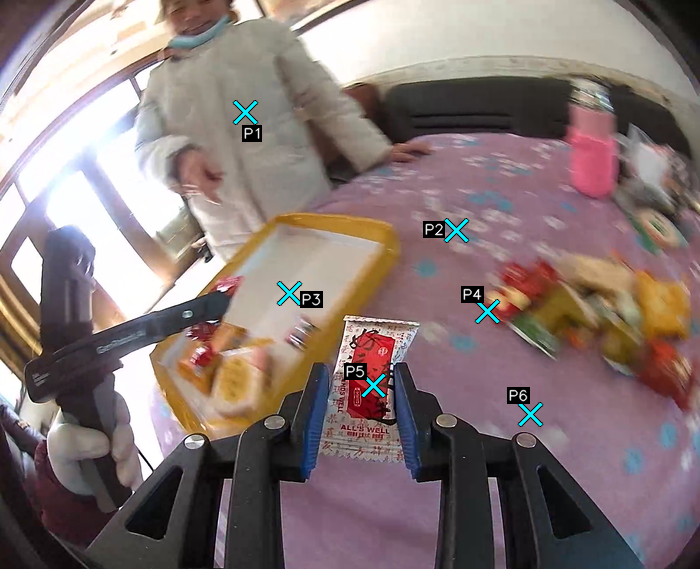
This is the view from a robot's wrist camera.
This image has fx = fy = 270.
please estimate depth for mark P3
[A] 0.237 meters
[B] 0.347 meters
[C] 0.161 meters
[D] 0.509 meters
B
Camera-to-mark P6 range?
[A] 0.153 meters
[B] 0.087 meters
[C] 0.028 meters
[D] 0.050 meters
A
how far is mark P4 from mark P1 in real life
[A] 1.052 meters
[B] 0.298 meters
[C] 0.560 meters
C
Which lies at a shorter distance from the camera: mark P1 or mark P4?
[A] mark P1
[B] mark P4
B
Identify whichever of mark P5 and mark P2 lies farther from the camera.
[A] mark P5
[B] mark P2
B
